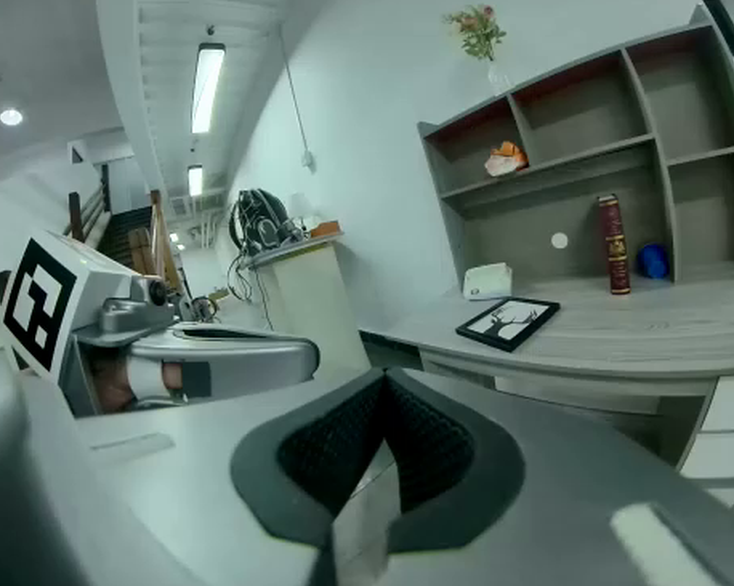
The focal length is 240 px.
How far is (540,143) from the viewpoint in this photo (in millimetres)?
509

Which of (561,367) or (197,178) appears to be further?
(197,178)

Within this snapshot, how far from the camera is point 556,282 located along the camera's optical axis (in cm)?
59.1

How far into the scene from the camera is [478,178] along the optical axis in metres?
0.705

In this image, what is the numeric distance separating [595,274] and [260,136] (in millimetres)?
2802

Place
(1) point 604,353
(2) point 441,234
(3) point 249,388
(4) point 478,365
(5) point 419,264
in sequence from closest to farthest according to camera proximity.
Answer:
(3) point 249,388 → (1) point 604,353 → (4) point 478,365 → (2) point 441,234 → (5) point 419,264

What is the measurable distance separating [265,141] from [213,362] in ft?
8.456

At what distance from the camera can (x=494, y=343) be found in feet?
1.457

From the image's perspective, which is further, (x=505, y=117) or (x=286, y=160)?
(x=286, y=160)

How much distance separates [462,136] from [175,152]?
12.983 feet

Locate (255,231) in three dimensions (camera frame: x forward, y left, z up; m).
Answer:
(1.221, 0.605, 0.318)

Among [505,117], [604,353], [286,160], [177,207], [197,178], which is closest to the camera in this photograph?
[604,353]

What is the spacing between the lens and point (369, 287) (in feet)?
4.782

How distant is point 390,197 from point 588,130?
2.710 feet

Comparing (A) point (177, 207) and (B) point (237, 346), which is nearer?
(B) point (237, 346)

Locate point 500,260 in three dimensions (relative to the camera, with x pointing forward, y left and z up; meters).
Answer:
(0.762, -0.465, 0.105)

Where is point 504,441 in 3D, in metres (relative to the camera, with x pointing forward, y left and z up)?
(0.057, -0.037, -0.043)

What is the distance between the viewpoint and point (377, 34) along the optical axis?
71.6 cm

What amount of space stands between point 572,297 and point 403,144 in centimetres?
84.6

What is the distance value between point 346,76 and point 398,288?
1.174 m

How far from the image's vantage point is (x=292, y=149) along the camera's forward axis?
5.347 feet

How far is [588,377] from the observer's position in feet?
0.944

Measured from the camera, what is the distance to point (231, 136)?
9.153 feet
